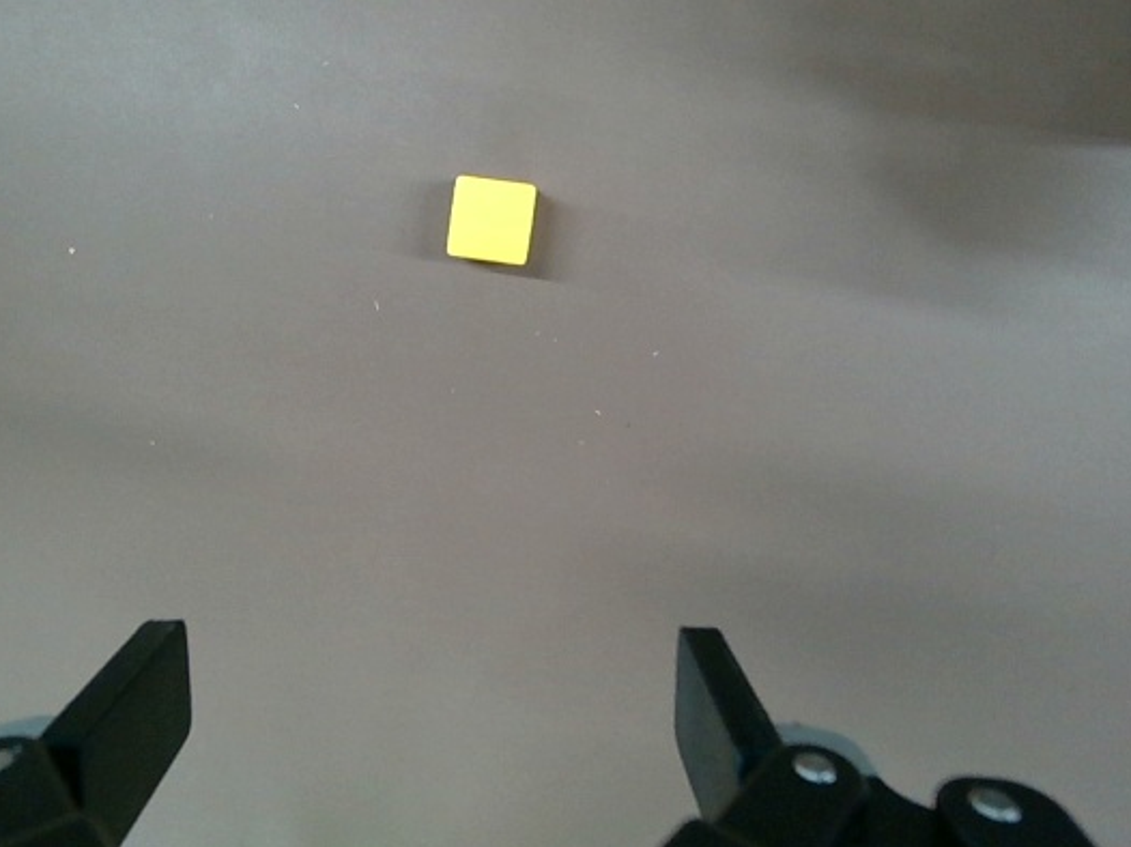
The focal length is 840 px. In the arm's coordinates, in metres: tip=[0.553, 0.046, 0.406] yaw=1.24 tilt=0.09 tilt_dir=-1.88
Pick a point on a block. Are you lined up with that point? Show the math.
Block: pixel (493, 211)
Spot straight below the gripper: (526, 361)
Offset right in the image ~ -0.017 m
Offset up in the image ~ 0.100 m
Image right, in the arm's axes = (cos(yaw), sin(yaw)) = (cos(1.24), sin(1.24)) = (0.325, 0.946)
Image up, in the arm's axes = (-sin(yaw), cos(yaw)) = (-0.946, 0.325)
Move = offset right * image right + offset up * image up = -0.017 * (0.325, 0.946) + 0.100 * (-0.946, 0.325) = (-0.100, 0.016) m
Target = tip + move = (0.553, 0.046) + (-0.100, 0.016) = (0.453, 0.062) m
Distance to move = sqrt((-0.100)**2 + 0.016**2) = 0.101 m
Lined up (within 0.02 m)? 0.101 >= 0.02, so no
